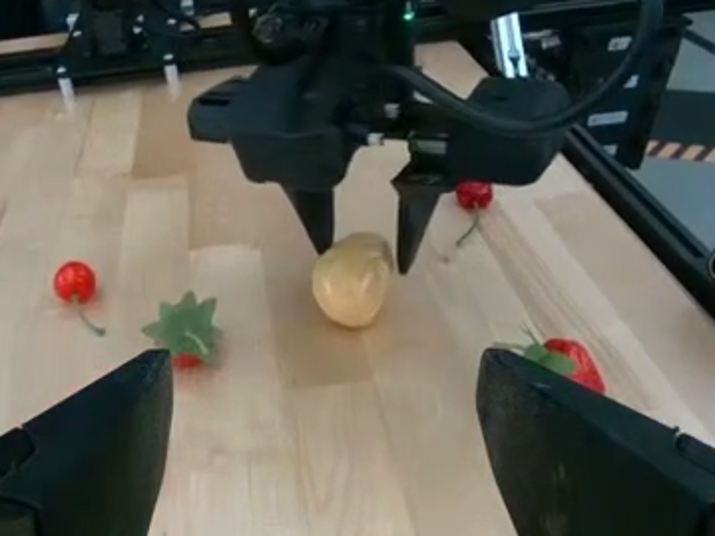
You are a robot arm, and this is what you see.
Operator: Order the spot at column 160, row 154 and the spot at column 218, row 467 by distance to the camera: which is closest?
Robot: the spot at column 218, row 467
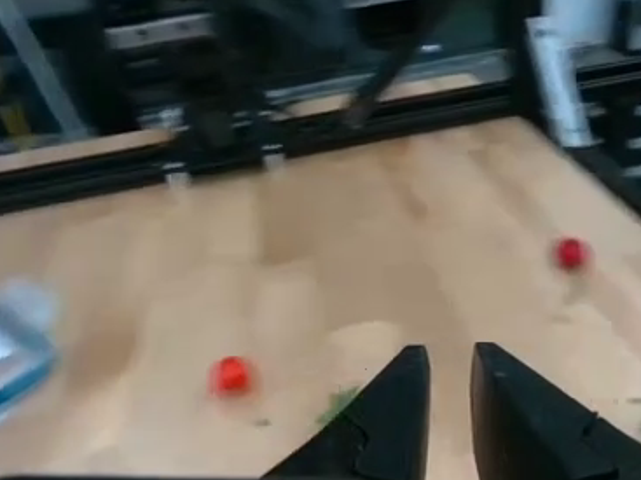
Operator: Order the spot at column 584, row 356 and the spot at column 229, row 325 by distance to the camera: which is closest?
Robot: the spot at column 584, row 356
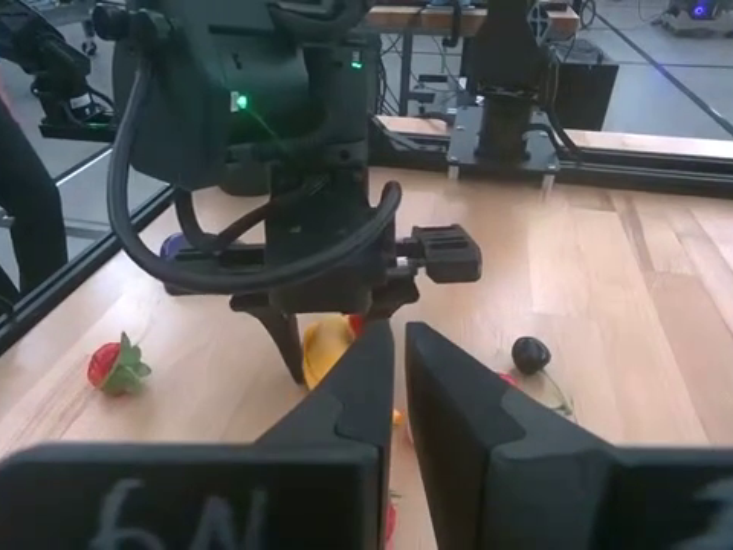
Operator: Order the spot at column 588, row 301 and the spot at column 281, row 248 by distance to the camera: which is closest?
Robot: the spot at column 281, row 248
